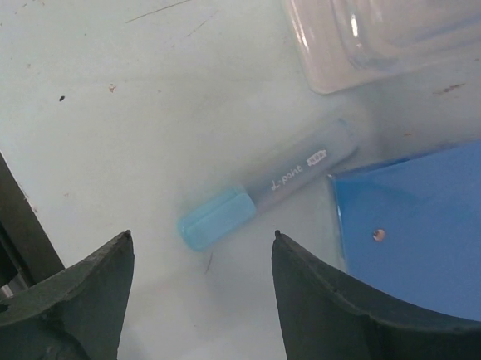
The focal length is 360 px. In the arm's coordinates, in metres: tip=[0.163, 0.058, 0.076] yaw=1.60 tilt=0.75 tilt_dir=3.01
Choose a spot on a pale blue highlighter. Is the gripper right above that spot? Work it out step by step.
Pale blue highlighter: at (304, 162)
Where the gripper would land: (186, 211)
Error right in the image ≈ 0.068 m
Error up in the image ≈ 0.029 m
Image right, in the arm's axes = (cos(yaw), sin(yaw)) = (cos(1.60), sin(1.60)) = (-0.029, 1.000)
Image up, in the arm's axes = (-sin(yaw), cos(yaw)) = (-1.000, -0.029)
Move = error right × image right + error up × image up = 0.068 × (-0.029, 1.000) + 0.029 × (-1.000, -0.029) = (-0.031, 0.067) m
Goal = tip + move = (0.163, 0.058) + (-0.031, 0.067) = (0.132, 0.125) m
Distance to move = √((-0.031)² + 0.067²) = 0.074 m
Lined up (within 0.02 m)? 0.074 ≥ 0.02, so no
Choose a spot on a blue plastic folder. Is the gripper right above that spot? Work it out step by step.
Blue plastic folder: at (445, 211)
Where the gripper would land: (186, 211)
Error right in the image ≈ 0.164 m
Error up in the image ≈ -0.002 m
Image right, in the arm's axes = (cos(yaw), sin(yaw)) = (cos(1.60), sin(1.60)) = (-0.029, 1.000)
Image up, in the arm's axes = (-sin(yaw), cos(yaw)) = (-1.000, -0.029)
Move = error right × image right + error up × image up = 0.164 × (-0.029, 1.000) + (-0.002) × (-1.000, -0.029) = (-0.003, 0.164) m
Goal = tip + move = (0.163, 0.058) + (-0.003, 0.164) = (0.160, 0.222) m
Distance to move = √((-0.003)² + 0.164²) = 0.164 m
Lined up (within 0.02 m)? 0.164 ≥ 0.02, so no
